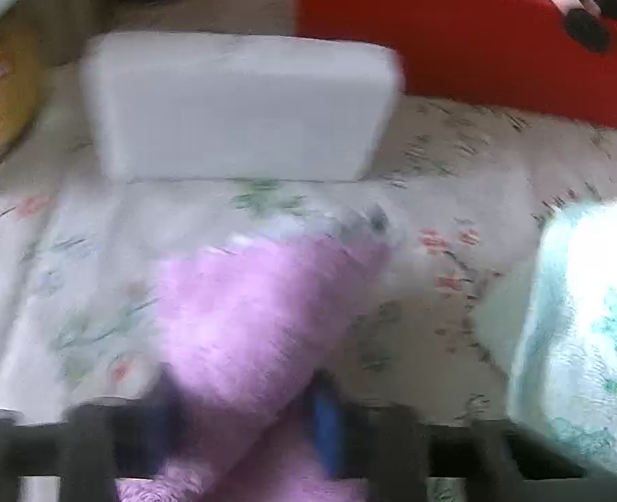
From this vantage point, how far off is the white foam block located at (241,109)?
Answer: about 0.156 m
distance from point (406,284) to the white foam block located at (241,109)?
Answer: about 0.084 m
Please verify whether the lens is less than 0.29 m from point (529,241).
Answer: yep
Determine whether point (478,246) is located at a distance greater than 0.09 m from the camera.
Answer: yep
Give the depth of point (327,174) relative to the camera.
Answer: about 0.192 m
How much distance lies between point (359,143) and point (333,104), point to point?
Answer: about 0.023 m
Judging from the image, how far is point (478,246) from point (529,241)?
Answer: about 0.026 m
